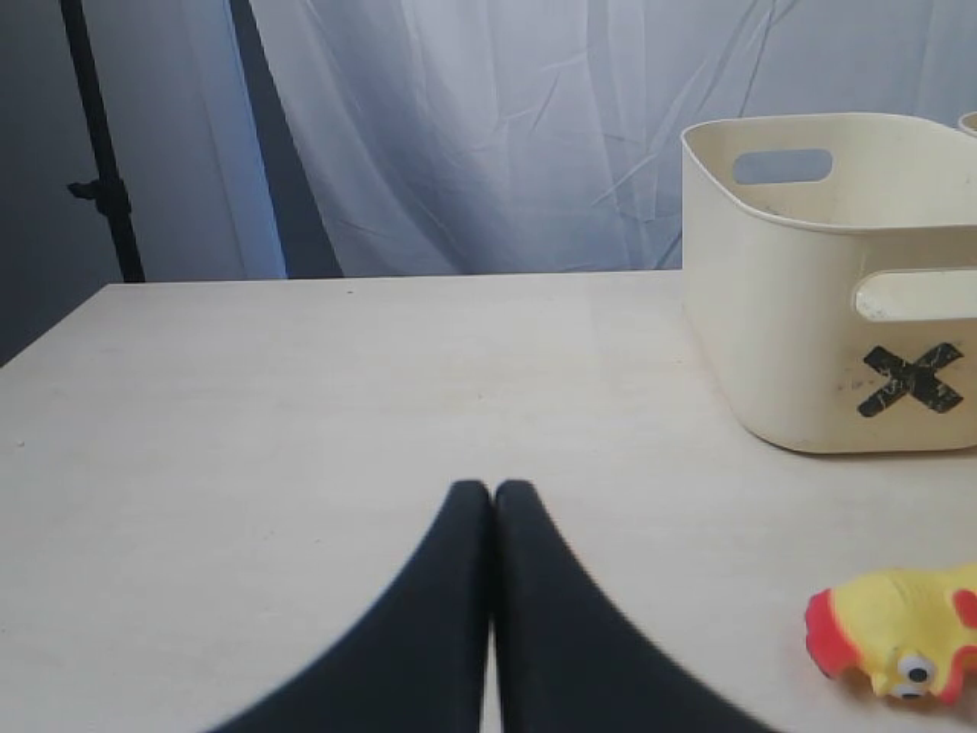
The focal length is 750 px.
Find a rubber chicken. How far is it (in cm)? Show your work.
Position in the image: (901, 626)
Edge pixels: (891, 570), (891, 695)
Size in pixels = 695 - 570 = 125 px
Actual size ≈ 4.8 cm
Depth = focal length · actual size / size in pixels = 750 · 4.8 / 125 = 28.8 cm
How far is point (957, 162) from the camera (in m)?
0.495
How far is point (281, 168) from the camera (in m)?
1.066
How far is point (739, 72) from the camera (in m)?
0.722
